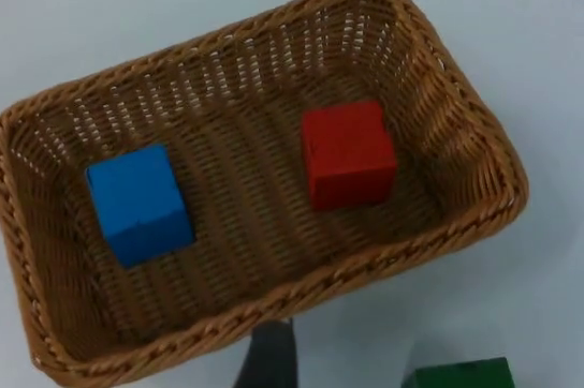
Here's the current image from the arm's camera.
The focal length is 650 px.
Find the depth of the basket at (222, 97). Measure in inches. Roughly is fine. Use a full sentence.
The depth of the basket at (222, 97) is 18 in.
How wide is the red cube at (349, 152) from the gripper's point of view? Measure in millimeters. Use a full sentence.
A grasp on the red cube at (349, 152) requires a jaw opening of about 52 mm.
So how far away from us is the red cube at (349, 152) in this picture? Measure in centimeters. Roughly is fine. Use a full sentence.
The red cube at (349, 152) appears at a camera distance of 39 cm.
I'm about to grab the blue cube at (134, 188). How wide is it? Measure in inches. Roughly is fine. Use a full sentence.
The blue cube at (134, 188) is approximately 2 in in width.
